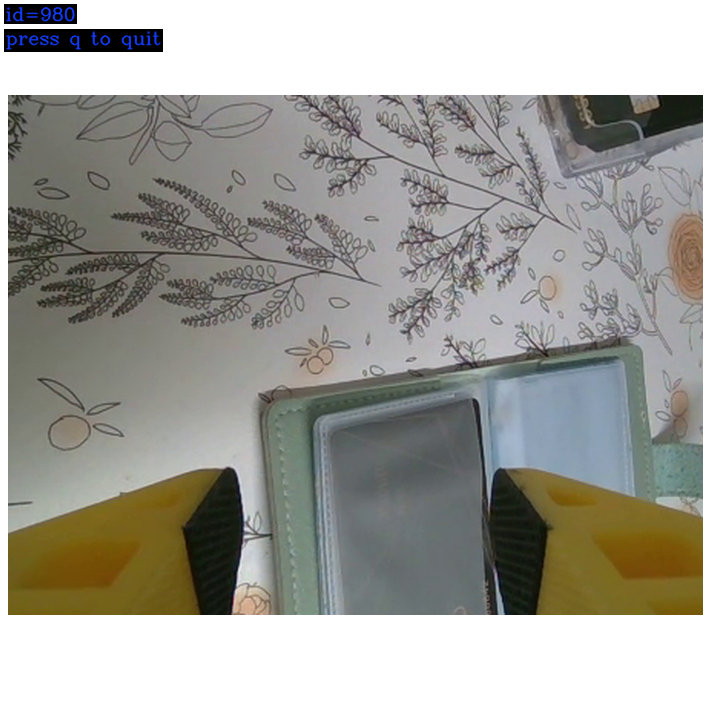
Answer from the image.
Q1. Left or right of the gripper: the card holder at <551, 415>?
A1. right

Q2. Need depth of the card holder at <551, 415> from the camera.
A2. approximately 20.0 cm

